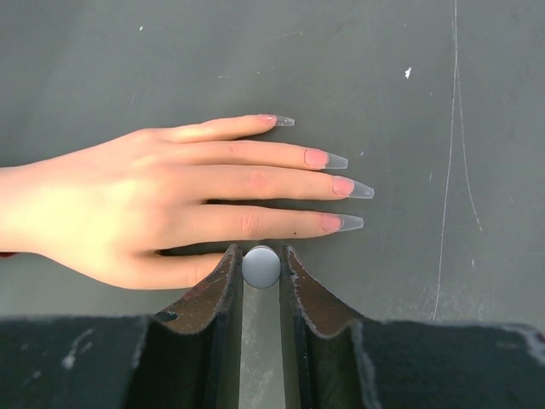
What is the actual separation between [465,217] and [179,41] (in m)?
0.195

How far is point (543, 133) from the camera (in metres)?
0.166

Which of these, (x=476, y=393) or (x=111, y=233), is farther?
(x=111, y=233)

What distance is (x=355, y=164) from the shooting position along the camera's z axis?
179 mm

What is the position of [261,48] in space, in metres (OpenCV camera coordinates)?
(-0.007, -0.094, 0.198)

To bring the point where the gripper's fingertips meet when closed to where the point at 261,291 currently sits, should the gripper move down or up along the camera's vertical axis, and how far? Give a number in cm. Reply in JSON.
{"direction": "down", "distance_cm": 2.5}

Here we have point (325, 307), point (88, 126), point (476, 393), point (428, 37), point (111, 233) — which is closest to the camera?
point (476, 393)

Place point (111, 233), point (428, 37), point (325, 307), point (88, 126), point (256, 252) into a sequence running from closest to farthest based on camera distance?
point (325, 307) < point (256, 252) < point (111, 233) < point (428, 37) < point (88, 126)

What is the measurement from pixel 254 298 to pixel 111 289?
85mm

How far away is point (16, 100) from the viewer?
8.80 inches

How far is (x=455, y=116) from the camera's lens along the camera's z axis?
0.174 m

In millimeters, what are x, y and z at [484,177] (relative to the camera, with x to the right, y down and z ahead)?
(108, -15, 168)

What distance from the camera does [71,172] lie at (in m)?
0.169

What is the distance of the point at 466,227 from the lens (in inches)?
6.53

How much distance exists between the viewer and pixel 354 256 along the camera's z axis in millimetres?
173

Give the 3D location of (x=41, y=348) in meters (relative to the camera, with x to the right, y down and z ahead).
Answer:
(-0.022, 0.014, 0.032)

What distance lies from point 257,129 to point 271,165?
0.023 m

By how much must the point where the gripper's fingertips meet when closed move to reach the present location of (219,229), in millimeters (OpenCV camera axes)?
(-22, -9, 14)

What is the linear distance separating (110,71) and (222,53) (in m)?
0.076

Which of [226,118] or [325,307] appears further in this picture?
[226,118]

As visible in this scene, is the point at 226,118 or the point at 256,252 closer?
the point at 256,252

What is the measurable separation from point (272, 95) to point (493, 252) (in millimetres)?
143

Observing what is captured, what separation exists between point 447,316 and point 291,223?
89 millimetres

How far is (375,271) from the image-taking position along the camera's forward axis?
0.170 m

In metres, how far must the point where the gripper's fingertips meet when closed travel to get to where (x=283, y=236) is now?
0.022

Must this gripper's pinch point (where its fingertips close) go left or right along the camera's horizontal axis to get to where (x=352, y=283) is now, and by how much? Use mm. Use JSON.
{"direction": "right", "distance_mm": 45}

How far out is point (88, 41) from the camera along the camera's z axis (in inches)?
8.68
